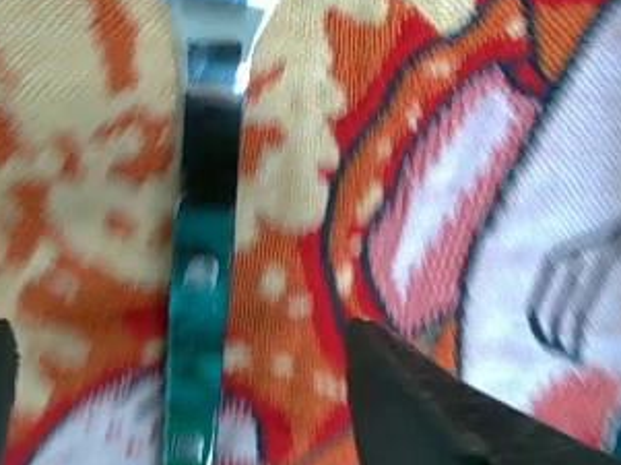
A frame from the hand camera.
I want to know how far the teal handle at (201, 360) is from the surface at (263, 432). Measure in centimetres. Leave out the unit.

2.9

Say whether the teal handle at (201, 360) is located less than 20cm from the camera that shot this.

Yes.

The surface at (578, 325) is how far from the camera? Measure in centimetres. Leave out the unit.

18.4

